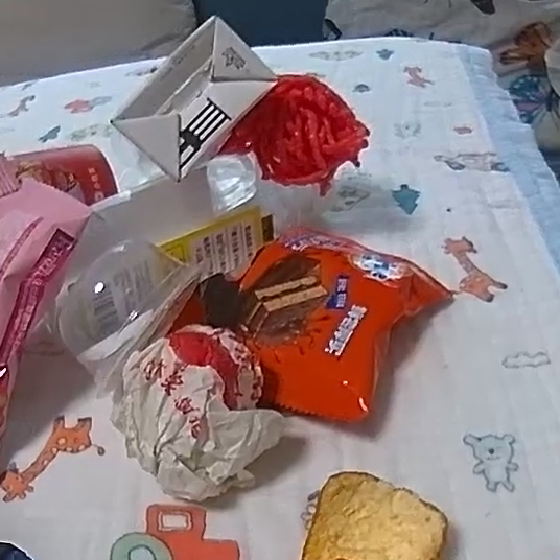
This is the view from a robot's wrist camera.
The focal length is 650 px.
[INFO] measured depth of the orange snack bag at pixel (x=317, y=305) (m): 0.258
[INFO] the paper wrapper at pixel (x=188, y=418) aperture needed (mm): 54
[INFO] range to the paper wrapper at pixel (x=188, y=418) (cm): 20.3
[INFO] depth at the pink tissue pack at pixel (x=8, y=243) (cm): 22.6
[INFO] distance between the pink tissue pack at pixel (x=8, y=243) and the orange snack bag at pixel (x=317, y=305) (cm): 12.4
